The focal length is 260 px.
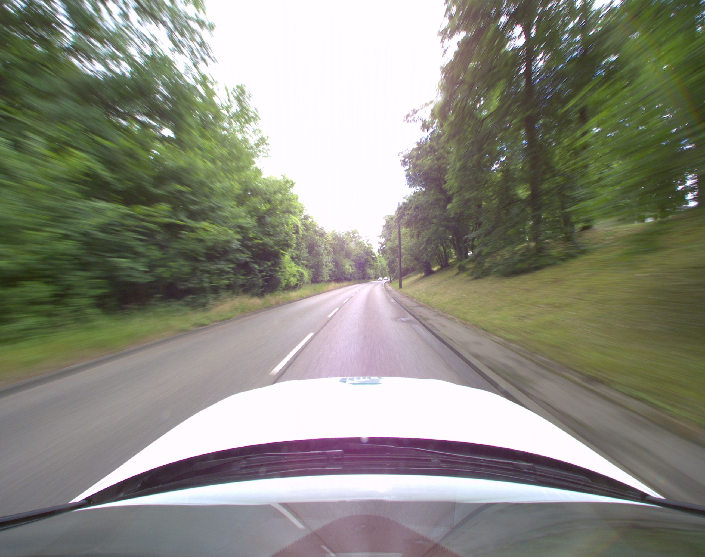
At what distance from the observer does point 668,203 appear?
160 inches

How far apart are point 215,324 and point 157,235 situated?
3.27 m

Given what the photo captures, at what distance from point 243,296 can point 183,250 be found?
5.27m

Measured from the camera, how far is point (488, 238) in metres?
13.1

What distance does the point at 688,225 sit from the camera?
311 inches

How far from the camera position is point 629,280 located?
20.1 ft

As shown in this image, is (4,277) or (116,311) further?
(116,311)

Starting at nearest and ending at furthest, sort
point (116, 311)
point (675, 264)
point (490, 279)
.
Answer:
point (675, 264) → point (116, 311) → point (490, 279)

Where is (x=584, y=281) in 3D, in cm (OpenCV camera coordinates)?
(623, 13, 725)

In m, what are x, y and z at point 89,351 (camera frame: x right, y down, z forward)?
(-4.96, 1.37, 4.88)

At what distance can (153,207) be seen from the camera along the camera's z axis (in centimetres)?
760

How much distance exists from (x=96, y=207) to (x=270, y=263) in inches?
449

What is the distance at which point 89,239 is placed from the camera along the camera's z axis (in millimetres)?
6616

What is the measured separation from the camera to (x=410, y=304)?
13475 mm

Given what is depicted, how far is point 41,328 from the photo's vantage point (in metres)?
5.37

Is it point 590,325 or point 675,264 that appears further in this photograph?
point 675,264

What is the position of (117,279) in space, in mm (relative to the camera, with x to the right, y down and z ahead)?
(-6599, 65, 7263)

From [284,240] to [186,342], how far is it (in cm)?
1027

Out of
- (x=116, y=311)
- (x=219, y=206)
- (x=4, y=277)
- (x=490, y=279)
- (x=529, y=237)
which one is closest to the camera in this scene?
(x=4, y=277)

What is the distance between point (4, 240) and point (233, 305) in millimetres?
6635

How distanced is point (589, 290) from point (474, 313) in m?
2.89

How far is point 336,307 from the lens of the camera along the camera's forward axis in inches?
541

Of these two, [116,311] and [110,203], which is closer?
[110,203]
